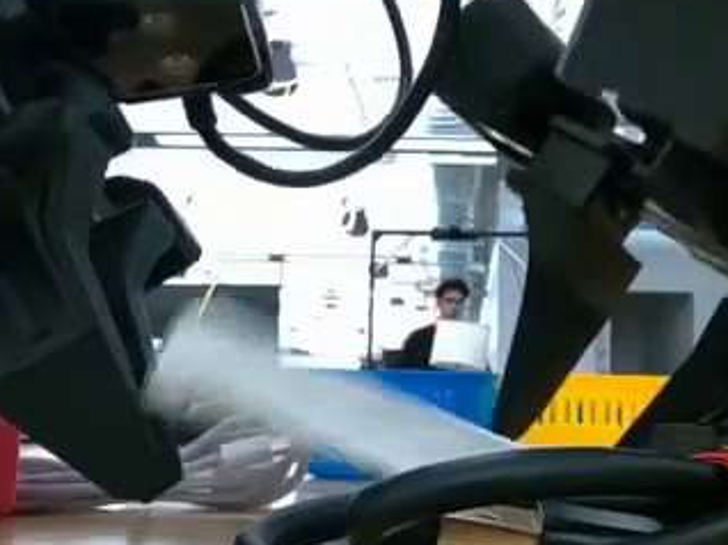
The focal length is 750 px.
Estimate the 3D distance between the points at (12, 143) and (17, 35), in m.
0.036
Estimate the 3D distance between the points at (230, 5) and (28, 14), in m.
0.042
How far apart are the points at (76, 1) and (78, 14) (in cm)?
0.6
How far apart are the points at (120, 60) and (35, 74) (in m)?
0.023
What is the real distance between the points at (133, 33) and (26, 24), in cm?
2.6
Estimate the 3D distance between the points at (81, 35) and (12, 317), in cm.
7.0
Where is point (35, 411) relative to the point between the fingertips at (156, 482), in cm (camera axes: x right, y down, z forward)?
-1.8, -1.8, -1.7
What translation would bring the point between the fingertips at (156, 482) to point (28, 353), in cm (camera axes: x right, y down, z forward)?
-1.9, -3.0, -1.8
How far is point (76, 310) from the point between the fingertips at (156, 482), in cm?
4.3
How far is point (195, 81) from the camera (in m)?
0.204
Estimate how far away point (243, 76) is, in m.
0.207
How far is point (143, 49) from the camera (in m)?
0.185
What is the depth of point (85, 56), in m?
0.183
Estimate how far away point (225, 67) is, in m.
0.200
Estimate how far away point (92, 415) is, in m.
0.157
